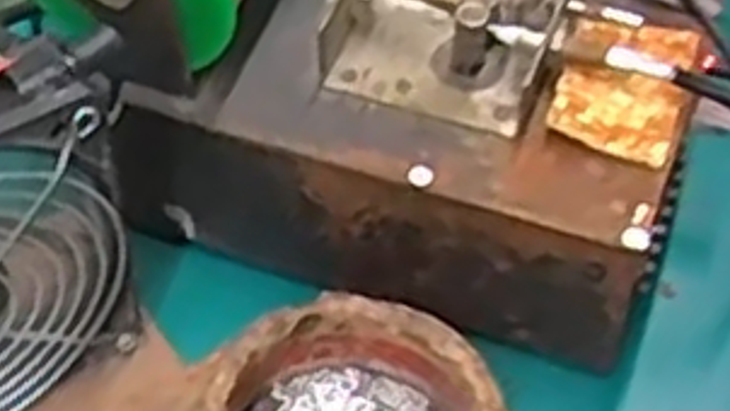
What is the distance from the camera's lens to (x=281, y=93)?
0.441m

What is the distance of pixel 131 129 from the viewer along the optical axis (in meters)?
0.443

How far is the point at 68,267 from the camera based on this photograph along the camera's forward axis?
1.342ft

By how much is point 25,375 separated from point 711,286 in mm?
236

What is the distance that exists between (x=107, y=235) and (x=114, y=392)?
6.1cm

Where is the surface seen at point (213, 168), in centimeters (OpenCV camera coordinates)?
(-4.7, -1.2, 44.2)

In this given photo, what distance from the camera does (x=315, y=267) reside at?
464 mm

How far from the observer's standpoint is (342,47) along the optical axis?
1.460 ft

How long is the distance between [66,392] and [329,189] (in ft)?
0.350

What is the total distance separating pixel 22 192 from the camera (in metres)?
0.367

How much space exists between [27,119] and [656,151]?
0.182 meters

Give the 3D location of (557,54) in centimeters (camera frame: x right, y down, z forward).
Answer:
(5.7, -4.5, 42.6)

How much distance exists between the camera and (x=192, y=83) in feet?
1.417

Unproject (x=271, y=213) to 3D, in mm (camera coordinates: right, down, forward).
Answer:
(-30, 3, 449)

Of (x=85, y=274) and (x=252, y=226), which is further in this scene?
(x=252, y=226)

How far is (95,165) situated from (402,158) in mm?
92

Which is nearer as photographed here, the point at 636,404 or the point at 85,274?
the point at 85,274

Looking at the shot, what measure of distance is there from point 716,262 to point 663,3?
0.324 ft

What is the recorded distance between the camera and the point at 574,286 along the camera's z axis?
0.421 m

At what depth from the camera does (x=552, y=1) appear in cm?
44.0

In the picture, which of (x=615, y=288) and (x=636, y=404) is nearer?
(x=615, y=288)
